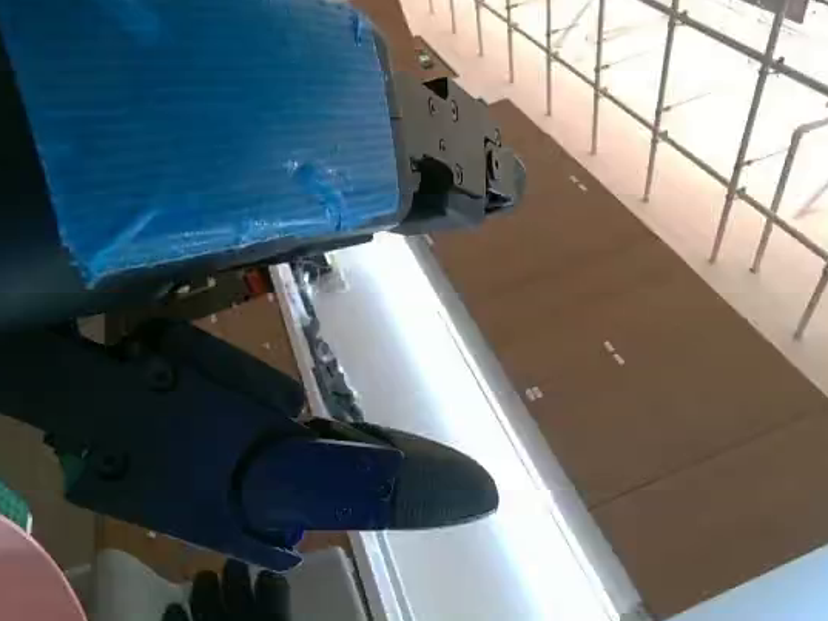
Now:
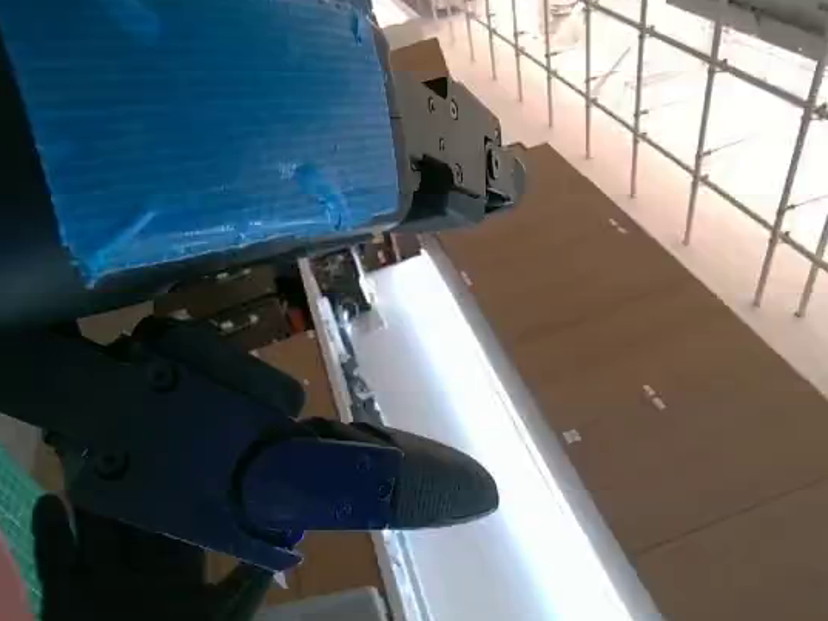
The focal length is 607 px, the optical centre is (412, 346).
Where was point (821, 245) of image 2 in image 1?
[775, 201]
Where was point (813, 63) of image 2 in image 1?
[771, 17]
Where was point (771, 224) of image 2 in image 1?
[728, 180]
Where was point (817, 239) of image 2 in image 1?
[772, 195]
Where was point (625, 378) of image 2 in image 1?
[586, 334]
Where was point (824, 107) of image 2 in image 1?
[780, 61]
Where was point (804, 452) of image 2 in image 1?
[756, 402]
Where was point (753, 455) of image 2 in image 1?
[708, 407]
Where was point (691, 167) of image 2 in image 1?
[651, 123]
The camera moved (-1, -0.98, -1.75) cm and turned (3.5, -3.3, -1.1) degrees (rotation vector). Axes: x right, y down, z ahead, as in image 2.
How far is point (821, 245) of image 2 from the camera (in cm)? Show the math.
Match in image 1: (775, 201)
Lens distortion: small
With the camera's turn undone = (775, 201) rotated by (-3.5, 3.3, 1.1) degrees = (822, 243)
Shift in y = 243 − 245 = -2 px, too small to triangulate
Depth ≈ 262.8 cm
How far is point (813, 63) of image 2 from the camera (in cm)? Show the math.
Match in image 1: (771, 17)
Lens distortion: small
With the camera's turn undone = (771, 17) rotated by (-3.5, 3.3, 1.1) degrees = (814, 60)
Shift in y = 60 − 63 = -3 px, too small to triangulate
Depth ≈ 257.4 cm
